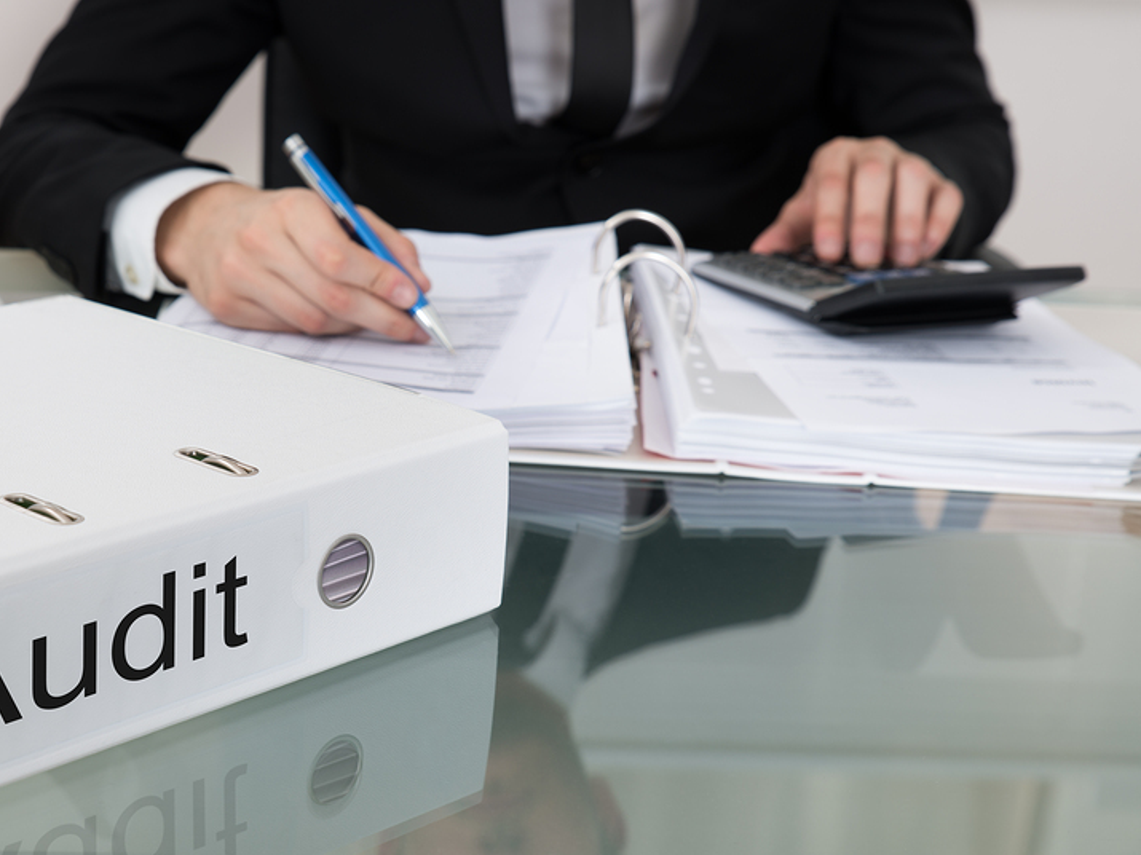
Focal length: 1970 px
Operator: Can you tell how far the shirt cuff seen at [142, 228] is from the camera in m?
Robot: 1.028
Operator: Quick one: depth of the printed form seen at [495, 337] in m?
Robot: 0.898
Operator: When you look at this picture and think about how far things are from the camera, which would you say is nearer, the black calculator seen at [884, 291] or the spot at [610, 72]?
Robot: black calculator seen at [884, 291]
